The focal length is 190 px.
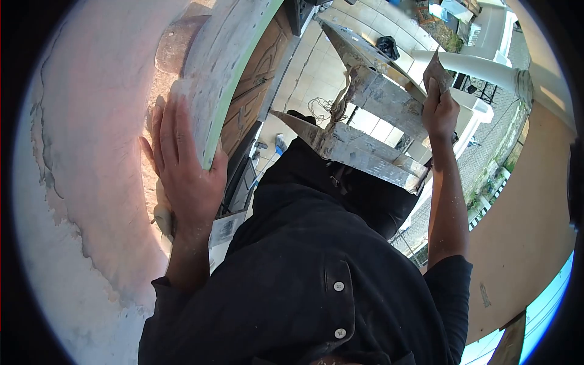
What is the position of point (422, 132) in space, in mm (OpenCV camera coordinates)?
(266, -108, 323)

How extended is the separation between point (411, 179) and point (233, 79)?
1.399 ft

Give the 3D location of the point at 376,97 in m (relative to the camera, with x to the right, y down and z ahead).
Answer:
(0.141, -0.154, 0.288)

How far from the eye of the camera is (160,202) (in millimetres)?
232

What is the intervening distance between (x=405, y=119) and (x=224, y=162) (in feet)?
1.102

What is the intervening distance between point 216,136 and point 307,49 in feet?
8.353

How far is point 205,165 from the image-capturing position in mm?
235

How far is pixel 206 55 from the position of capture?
163 millimetres

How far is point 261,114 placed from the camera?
8.525ft

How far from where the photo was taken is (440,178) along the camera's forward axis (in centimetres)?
28.3

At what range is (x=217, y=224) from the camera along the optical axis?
3.981ft

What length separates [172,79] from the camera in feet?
0.550

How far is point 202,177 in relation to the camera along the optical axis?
0.204 metres

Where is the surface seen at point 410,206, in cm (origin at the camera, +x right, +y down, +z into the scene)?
(34.2, 7.3, 49.2)

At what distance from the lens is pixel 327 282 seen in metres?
0.189
